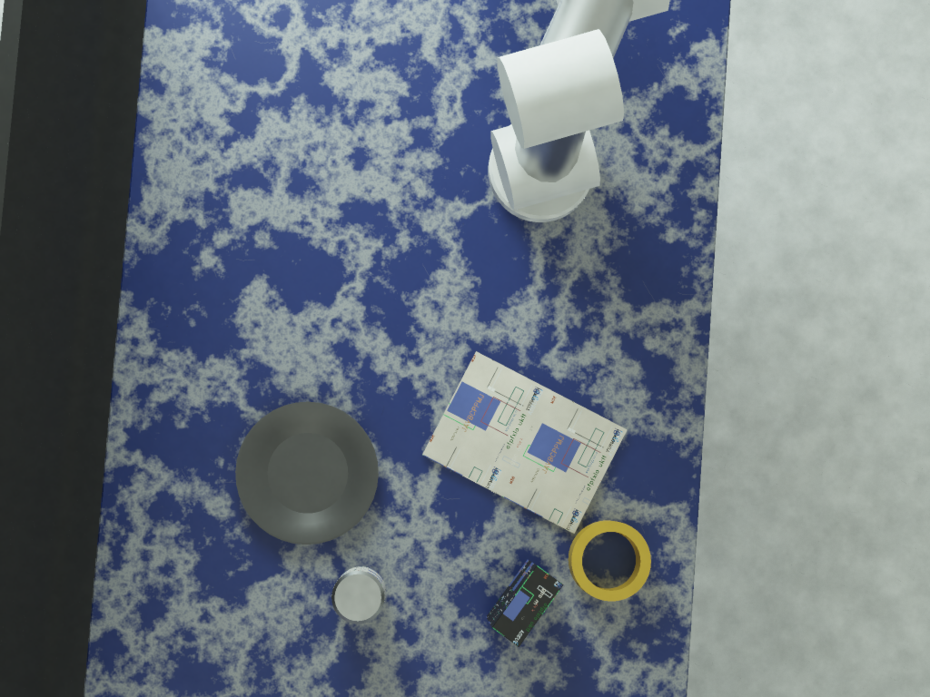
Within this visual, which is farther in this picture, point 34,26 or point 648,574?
point 648,574

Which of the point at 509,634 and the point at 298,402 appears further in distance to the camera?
the point at 298,402

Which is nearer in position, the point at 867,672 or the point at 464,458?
the point at 464,458

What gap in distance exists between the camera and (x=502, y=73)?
195.2 centimetres

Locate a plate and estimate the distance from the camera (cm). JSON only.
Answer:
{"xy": [306, 473], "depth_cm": 230.9}

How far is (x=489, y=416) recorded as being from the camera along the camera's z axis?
91.19 inches

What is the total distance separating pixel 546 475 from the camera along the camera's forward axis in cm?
231.2

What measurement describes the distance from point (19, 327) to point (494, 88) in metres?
0.738

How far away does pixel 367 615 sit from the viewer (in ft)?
7.152

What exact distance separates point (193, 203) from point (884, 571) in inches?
53.87

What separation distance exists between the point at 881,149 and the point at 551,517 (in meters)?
1.097

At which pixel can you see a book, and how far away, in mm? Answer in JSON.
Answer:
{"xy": [524, 442], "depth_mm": 2315}

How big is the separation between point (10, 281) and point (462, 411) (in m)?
0.651

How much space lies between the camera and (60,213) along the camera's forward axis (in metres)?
2.154

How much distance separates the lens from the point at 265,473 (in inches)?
90.80

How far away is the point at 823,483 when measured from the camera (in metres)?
2.979

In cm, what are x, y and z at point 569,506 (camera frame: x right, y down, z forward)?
(13.8, 20.9, 231.0)

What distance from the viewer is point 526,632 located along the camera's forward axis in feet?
6.989

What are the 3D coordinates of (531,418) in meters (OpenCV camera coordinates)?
(0.088, 0.093, 2.318)
